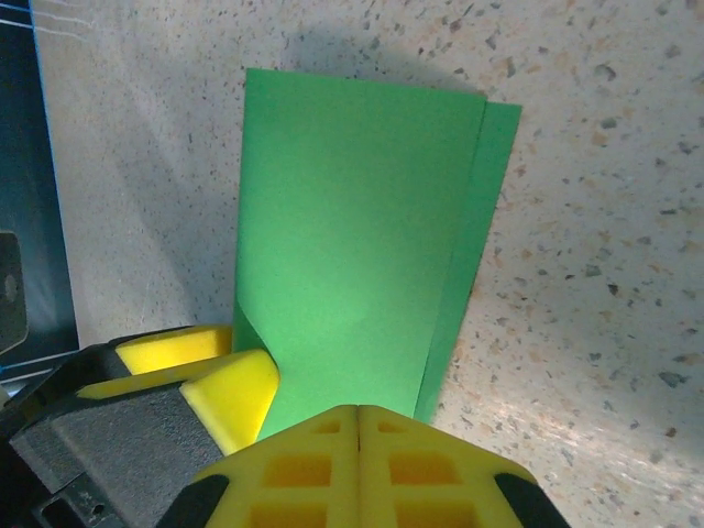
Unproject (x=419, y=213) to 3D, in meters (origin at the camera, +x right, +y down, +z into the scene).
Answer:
(0.019, -0.015, 0.121)

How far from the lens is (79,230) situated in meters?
0.466

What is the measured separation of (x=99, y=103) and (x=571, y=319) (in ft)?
1.280

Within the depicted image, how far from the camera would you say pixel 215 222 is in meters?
0.227

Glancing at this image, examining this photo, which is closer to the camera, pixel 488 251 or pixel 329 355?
pixel 488 251

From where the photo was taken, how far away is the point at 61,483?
0.403ft

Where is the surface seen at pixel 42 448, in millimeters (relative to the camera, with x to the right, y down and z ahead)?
(-88, 51, 121)

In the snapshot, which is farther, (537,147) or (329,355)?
(329,355)

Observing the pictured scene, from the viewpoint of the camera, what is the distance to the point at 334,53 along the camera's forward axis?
0.479 feet

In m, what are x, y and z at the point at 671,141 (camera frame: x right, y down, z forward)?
(0.062, -0.025, 0.083)

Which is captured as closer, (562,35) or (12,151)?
(562,35)

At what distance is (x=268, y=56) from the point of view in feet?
0.568

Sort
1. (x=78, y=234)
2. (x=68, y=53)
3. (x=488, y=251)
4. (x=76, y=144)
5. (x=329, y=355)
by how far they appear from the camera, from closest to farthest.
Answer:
(x=488, y=251) → (x=329, y=355) → (x=68, y=53) → (x=76, y=144) → (x=78, y=234)

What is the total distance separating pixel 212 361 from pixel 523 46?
0.133 metres

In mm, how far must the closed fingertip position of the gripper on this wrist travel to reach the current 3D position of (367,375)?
49

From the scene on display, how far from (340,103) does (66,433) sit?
0.406ft

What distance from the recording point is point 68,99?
42.3 centimetres

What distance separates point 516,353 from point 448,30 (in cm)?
8.8

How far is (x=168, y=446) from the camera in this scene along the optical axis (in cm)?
12.9

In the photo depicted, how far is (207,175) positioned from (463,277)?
0.528ft

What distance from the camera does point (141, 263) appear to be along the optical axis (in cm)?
32.7

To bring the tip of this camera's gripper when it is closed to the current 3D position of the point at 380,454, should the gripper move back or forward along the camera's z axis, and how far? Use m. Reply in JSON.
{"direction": "back", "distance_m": 0.024}

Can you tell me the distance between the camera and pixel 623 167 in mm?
89

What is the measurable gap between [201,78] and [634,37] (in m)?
0.194

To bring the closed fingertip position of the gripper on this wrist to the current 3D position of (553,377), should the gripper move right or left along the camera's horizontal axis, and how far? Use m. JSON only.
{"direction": "right", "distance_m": 0.048}

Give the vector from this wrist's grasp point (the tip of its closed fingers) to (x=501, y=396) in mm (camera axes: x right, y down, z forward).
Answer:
(39, 1, 25)

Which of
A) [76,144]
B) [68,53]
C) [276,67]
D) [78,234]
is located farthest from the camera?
[78,234]
